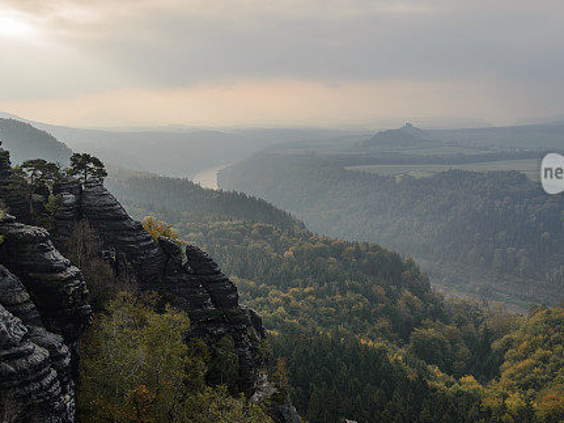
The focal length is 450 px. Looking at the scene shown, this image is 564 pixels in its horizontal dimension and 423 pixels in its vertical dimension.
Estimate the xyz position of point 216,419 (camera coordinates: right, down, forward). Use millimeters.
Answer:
(-4974, 16200, 37519)

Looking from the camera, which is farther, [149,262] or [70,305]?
[149,262]

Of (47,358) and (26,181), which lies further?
(26,181)

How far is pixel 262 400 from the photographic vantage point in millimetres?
51436

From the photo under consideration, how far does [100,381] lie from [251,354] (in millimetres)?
27472

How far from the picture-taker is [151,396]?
113ft

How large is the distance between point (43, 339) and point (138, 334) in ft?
27.8

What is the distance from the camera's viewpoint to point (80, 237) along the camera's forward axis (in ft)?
157

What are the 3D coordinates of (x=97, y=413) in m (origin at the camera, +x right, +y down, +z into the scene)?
(-12.71, 13.87, 33.69)

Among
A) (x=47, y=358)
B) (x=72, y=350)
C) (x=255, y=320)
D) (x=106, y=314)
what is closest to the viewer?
(x=47, y=358)

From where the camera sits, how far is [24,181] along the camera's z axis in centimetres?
5000

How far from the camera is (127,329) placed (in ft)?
130

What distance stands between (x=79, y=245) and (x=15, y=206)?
799 centimetres

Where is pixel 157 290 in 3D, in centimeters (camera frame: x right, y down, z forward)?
(-1391, 867, 5323)

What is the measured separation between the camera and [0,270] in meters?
32.7

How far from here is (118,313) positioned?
4087cm

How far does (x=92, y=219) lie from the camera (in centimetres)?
5141

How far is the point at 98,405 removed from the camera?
3407 centimetres

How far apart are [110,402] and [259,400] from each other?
20.6 m

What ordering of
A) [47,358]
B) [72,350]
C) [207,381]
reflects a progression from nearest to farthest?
1. [47,358]
2. [72,350]
3. [207,381]

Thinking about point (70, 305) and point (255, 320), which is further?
point (255, 320)

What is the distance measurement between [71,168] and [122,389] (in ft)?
104

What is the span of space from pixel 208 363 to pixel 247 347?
7573 millimetres
